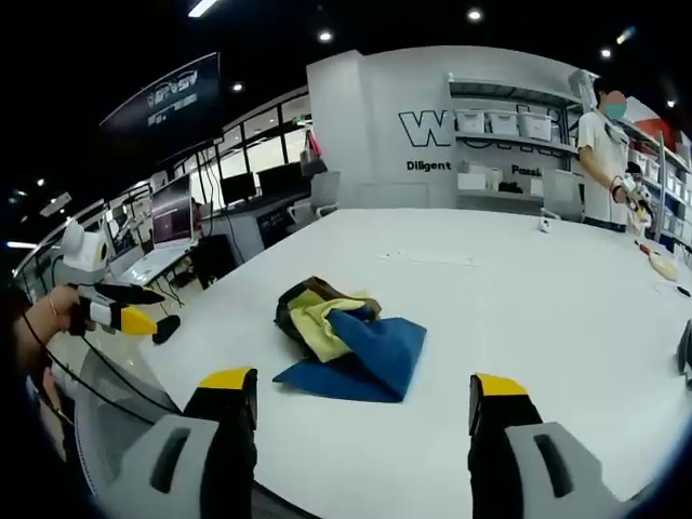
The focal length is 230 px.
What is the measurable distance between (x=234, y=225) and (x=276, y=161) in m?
1.98

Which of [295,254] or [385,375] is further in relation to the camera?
[295,254]

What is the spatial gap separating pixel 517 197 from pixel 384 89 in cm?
195.8

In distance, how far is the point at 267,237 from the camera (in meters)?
2.23

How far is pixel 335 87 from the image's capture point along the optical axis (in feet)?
6.82

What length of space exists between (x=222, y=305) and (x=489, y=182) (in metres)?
2.25

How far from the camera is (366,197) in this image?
1333 mm

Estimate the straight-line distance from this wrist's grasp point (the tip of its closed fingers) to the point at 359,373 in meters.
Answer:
0.18

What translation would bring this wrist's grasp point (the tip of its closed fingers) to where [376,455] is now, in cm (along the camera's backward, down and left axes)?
(-5.6, 14.1, -0.7)

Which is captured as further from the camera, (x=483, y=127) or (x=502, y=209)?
(x=502, y=209)

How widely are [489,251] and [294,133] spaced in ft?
12.26

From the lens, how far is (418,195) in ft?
3.99

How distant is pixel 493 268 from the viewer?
492 mm

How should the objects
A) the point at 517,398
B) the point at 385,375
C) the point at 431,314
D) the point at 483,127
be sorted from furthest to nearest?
the point at 483,127 → the point at 431,314 → the point at 385,375 → the point at 517,398

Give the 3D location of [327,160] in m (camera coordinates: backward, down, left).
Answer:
(-2.550, -1.359, 0.399)

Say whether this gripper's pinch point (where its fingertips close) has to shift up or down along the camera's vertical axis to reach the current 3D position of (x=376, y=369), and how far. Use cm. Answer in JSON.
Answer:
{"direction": "down", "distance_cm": 6.8}

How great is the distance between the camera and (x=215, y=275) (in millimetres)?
2402

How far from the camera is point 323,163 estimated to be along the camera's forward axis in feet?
8.30

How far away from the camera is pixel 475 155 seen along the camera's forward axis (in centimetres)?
214.1

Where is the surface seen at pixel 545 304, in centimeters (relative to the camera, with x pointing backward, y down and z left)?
(-34.2, 6.7, -37.2)

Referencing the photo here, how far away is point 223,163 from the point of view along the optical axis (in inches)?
155.57

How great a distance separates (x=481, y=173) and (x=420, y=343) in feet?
6.97

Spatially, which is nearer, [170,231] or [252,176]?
[170,231]

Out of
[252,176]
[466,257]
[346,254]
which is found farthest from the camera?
[252,176]

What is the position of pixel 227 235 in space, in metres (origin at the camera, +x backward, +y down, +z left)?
(-2.272, -0.411, 1.507)

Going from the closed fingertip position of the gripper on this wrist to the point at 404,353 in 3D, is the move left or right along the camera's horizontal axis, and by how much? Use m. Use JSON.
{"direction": "right", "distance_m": 0.048}

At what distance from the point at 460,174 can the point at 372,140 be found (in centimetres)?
117.4
